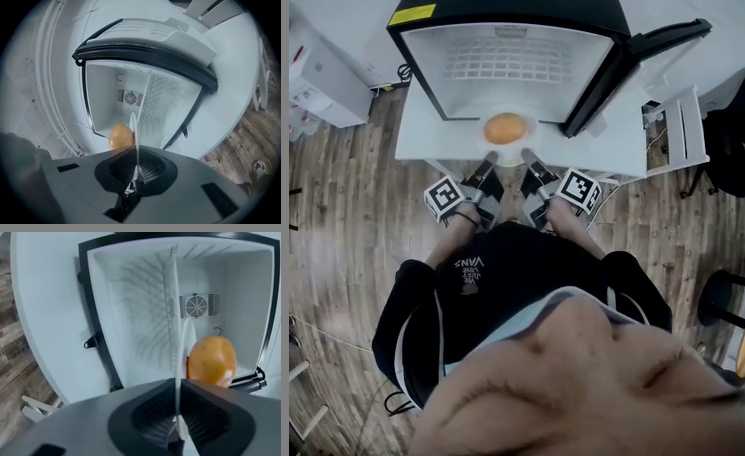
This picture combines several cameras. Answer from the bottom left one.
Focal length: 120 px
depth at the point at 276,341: 76.5 cm.
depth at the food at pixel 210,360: 12.8 cm.
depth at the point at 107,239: 17.9 cm.
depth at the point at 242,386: 26.8 cm.
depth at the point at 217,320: 40.3 cm.
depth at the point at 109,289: 28.7 cm.
